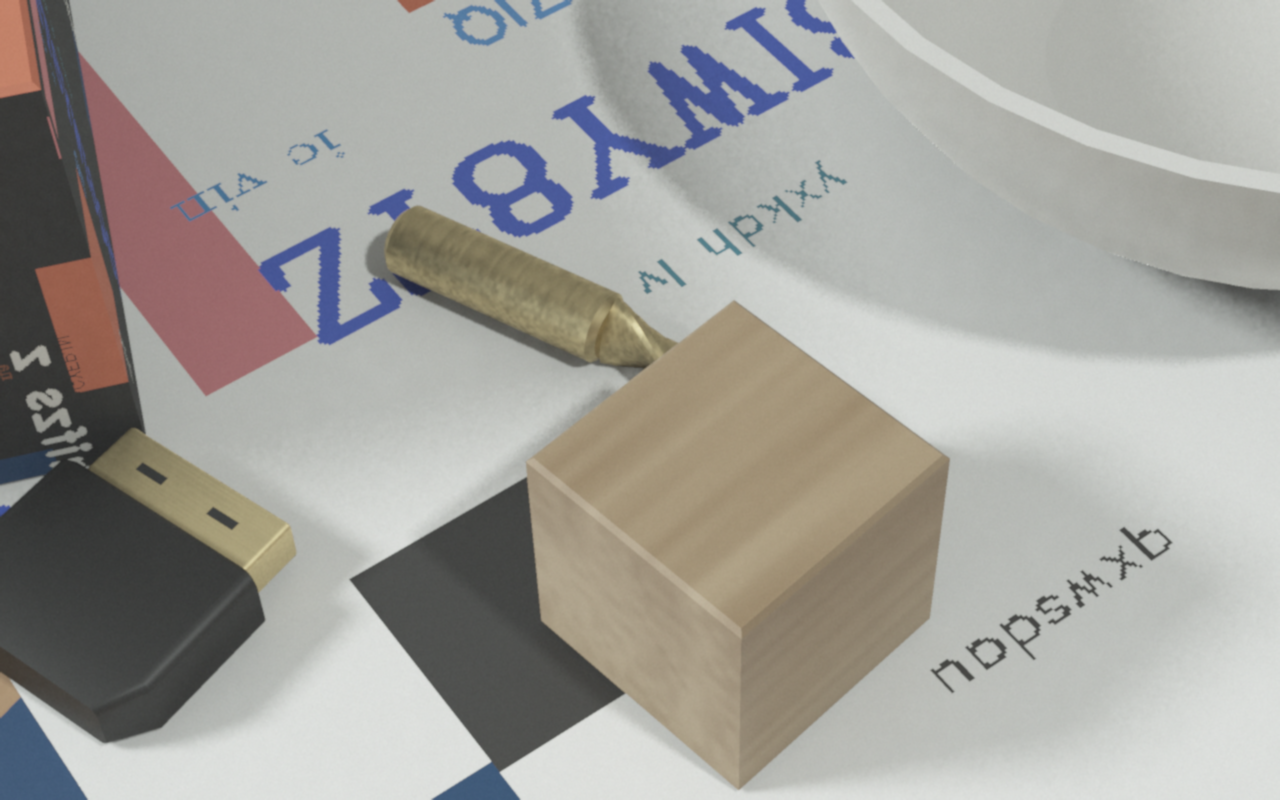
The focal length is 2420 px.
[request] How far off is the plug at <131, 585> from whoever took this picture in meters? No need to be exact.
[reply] 0.30 metres
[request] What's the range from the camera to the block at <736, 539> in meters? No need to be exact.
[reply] 0.27 metres
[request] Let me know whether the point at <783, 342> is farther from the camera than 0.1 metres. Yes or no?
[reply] yes
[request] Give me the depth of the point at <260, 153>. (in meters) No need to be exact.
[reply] 0.36 metres
